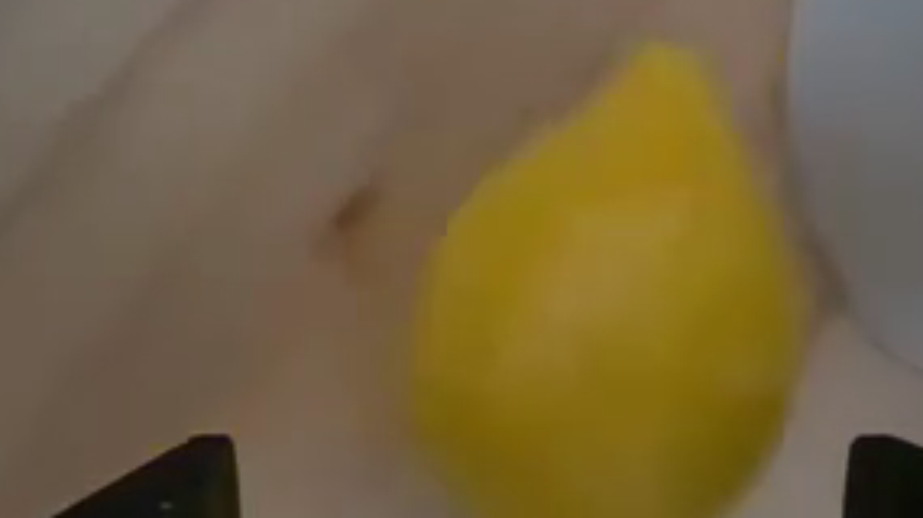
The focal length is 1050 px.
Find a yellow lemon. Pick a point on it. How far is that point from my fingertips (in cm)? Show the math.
Where the fingertips would meet: pixel (551, 495), depth ≈ 11.0 cm
Yellow lemon: pixel (607, 335), depth ≈ 11.6 cm
Forward = object depth − fingertip depth = 11.6 − 11.0 = 0.6 cm
Right of the fingertips ≈ 0.7 cm
Down from the fingertips ≈ -1.6 cm
Total distance = √(forward² + right² + down²) = √(0.6² + 0.7² + (-1.6)²) = 1.8 cm
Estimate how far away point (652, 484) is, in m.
0.116
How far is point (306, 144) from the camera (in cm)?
12.7
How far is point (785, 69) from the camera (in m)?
0.151
